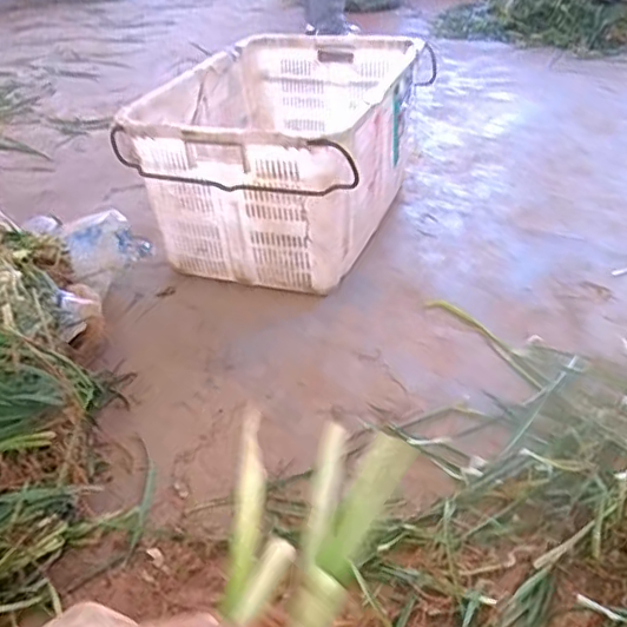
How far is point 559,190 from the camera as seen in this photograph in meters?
1.710

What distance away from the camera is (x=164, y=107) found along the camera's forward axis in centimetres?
148.6

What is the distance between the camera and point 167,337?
1286mm

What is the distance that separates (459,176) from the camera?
1.814m

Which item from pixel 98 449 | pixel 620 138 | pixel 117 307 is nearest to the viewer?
pixel 98 449

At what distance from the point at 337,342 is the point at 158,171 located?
1.611 feet

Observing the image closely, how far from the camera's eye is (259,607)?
255 millimetres

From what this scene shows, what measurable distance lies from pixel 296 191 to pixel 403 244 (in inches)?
14.82

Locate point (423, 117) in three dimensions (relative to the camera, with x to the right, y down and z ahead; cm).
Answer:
(36.4, -64.8, 221.5)

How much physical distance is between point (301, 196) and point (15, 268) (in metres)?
0.516

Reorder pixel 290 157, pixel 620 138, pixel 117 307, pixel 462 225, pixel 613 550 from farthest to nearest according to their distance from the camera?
pixel 620 138, pixel 462 225, pixel 117 307, pixel 290 157, pixel 613 550

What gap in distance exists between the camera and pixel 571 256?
143.4 centimetres

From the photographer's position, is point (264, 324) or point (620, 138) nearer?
point (264, 324)

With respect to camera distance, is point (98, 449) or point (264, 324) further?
point (264, 324)

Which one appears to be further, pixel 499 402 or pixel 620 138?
pixel 620 138

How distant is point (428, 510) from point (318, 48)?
132.0 centimetres

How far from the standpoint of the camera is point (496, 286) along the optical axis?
1.360 meters

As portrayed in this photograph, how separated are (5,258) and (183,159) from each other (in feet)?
1.409

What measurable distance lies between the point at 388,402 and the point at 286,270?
0.388m

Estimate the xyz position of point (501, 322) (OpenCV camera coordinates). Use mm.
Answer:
(352, 17, 1255)

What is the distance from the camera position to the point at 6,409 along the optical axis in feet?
2.669

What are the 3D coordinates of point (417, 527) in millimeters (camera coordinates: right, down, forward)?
(136, 279, 875)

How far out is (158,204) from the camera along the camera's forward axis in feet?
4.481
